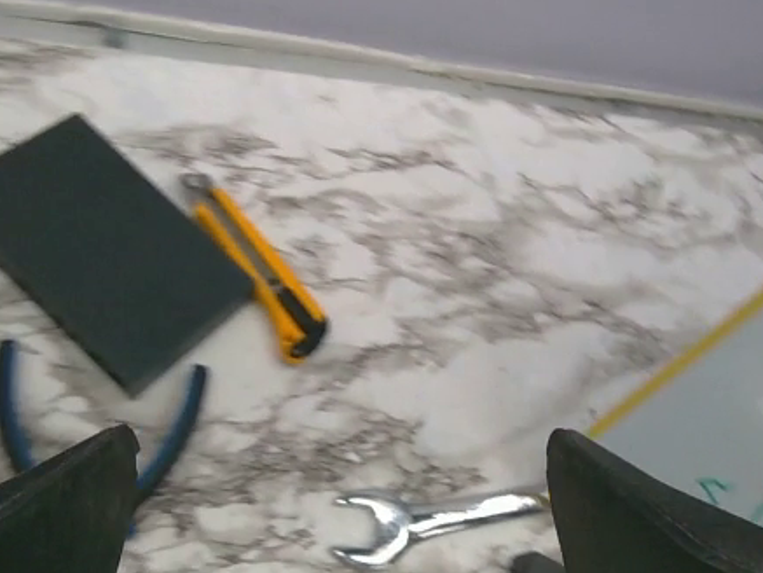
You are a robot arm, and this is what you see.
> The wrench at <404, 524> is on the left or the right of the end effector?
Right
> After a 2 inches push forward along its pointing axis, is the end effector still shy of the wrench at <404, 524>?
Yes
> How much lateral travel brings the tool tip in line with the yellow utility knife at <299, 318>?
Left by 1.5 inches
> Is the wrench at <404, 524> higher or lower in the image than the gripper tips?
Lower
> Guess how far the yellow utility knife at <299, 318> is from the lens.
16.8 inches
